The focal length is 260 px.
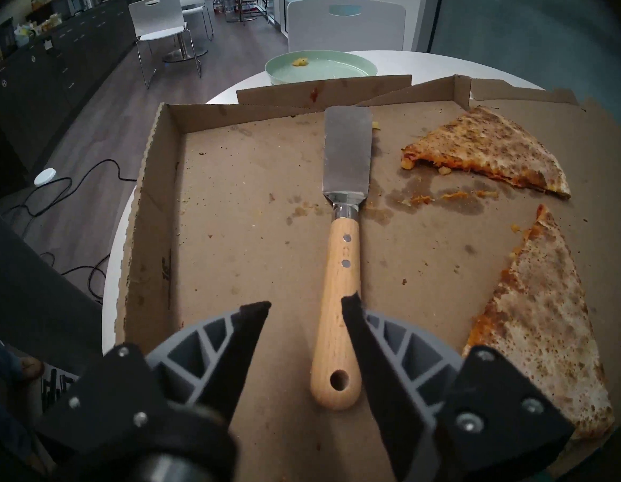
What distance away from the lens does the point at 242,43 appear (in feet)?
10.03

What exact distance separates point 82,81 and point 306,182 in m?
3.27

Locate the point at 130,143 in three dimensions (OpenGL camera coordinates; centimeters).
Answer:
(-127.7, 68.8, -165.0)

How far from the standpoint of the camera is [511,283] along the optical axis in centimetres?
16.7

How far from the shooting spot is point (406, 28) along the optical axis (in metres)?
1.00

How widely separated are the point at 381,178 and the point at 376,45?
94.7cm

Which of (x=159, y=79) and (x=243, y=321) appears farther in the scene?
(x=159, y=79)

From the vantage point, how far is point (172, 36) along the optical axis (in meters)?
3.38

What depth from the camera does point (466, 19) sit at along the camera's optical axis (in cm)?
77.0

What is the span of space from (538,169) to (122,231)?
42.4 centimetres

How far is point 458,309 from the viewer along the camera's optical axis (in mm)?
170

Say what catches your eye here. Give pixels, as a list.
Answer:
- wooden handle (334, 310)

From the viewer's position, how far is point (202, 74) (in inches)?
95.01

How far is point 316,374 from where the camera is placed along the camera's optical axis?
5.03 inches

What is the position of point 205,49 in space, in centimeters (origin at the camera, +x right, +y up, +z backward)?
(-135.7, 249.4, -297.6)

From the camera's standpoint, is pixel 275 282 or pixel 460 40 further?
pixel 460 40

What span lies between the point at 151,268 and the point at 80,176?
196.9cm

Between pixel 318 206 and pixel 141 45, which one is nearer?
pixel 318 206
